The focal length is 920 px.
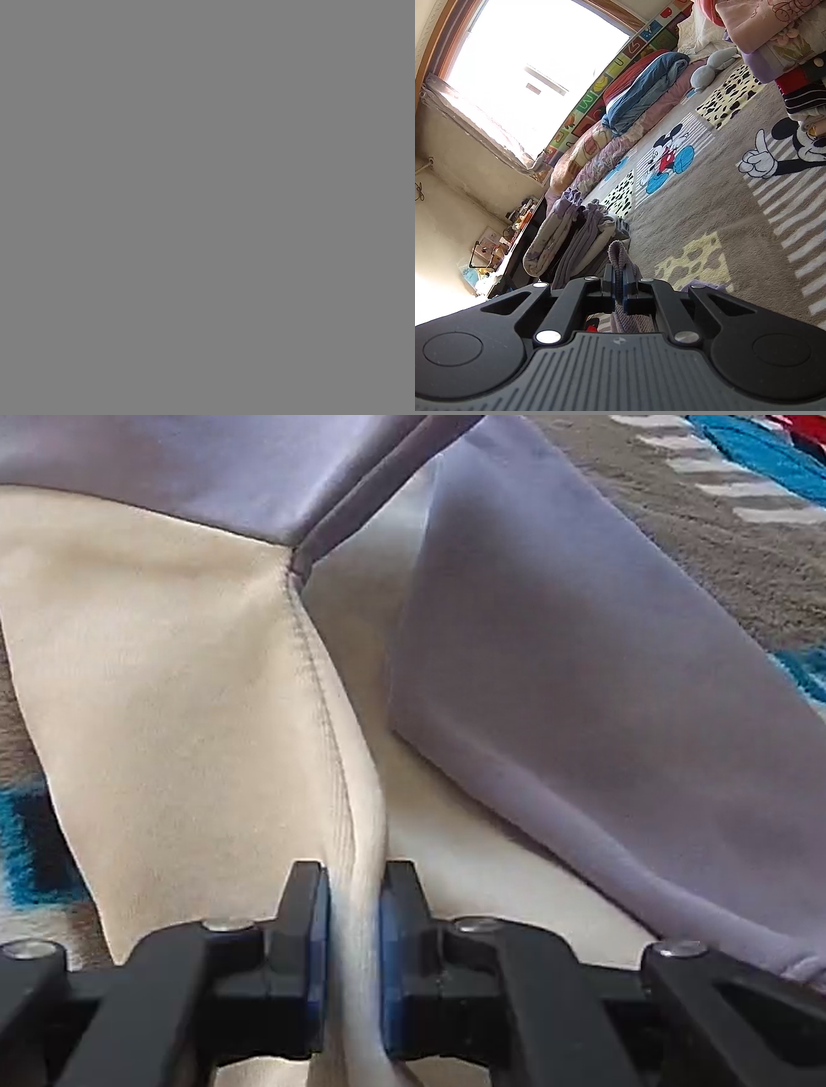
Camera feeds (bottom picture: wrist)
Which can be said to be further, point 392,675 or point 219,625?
point 392,675

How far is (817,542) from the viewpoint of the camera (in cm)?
38.8

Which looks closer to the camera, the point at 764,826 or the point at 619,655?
the point at 764,826

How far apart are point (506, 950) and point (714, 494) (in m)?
0.35

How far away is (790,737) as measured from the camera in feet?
0.83

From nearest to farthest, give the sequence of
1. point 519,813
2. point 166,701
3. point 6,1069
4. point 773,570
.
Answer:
point 6,1069 → point 166,701 → point 519,813 → point 773,570

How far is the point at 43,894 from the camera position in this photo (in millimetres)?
178

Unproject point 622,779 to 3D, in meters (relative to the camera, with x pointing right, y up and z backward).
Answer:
(0.055, -0.008, -0.235)

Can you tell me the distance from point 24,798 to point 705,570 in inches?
10.45

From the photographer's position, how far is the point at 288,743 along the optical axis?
7.25 inches

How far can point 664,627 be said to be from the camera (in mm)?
278

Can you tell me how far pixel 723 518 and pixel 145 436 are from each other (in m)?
0.26

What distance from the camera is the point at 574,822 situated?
214mm

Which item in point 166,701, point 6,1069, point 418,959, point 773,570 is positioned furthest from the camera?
point 773,570

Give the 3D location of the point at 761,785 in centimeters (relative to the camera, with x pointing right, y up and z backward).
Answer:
(9.7, -1.1, -24.3)

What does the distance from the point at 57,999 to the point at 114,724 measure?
4.40 inches

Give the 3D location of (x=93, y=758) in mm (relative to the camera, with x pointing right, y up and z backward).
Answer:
(-67, -2, -186)

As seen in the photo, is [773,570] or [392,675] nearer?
[392,675]

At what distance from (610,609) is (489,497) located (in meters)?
0.06

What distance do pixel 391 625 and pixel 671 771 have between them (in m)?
0.09

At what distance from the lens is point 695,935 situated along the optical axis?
0.629ft

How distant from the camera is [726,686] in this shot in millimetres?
264

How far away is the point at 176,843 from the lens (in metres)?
0.18
